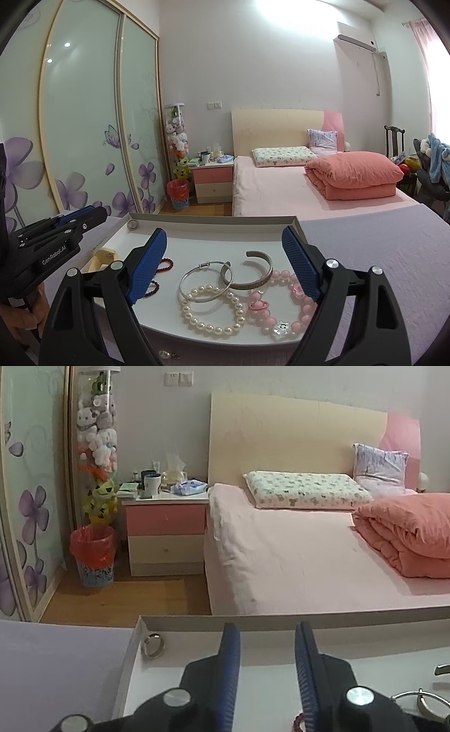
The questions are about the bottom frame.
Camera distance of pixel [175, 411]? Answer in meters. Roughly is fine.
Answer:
That's 1.93 meters.
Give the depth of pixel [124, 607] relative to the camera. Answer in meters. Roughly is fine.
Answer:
Roughly 1.64 meters.
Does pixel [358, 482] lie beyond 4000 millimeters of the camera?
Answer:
No
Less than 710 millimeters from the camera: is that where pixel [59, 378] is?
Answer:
No
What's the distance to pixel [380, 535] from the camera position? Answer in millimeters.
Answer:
1284 millimeters or so.
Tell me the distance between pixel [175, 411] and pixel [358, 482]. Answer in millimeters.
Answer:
It's about 1196 millimeters.
